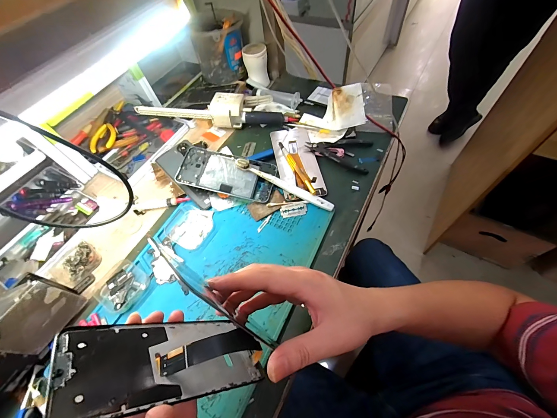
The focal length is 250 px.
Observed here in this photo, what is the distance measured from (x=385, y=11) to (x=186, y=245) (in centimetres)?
210.9

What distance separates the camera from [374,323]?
225mm

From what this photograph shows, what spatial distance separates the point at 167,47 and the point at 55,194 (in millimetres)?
456

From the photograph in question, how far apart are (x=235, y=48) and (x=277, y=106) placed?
16.3cm

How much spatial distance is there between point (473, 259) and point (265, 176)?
1.115 meters

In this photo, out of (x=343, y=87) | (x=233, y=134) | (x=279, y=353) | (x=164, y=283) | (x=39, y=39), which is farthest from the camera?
(x=233, y=134)

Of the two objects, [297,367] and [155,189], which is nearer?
[297,367]

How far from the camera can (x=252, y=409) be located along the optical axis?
0.281 meters

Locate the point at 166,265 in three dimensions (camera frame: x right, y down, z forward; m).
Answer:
(-0.170, 0.086, 0.380)

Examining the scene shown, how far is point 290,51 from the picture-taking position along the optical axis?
1.867ft

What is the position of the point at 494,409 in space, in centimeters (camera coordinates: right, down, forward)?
(31.6, 29.4, 36.7)

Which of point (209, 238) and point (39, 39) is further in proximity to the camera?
point (209, 238)

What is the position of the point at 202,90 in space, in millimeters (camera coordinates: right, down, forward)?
(-185, -291, 613)

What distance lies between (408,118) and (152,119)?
1593 mm

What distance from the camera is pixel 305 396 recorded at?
1.485 ft

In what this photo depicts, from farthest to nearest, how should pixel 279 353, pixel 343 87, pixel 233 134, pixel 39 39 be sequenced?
pixel 233 134
pixel 343 87
pixel 39 39
pixel 279 353

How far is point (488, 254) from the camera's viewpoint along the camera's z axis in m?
1.035

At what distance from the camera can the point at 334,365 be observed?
0.746 meters

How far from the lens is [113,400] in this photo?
6.62 inches

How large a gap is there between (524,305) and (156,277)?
0.470 metres

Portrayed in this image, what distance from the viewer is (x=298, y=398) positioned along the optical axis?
45.0cm

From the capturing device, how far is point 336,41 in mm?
1074

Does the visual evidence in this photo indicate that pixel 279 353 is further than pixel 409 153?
No
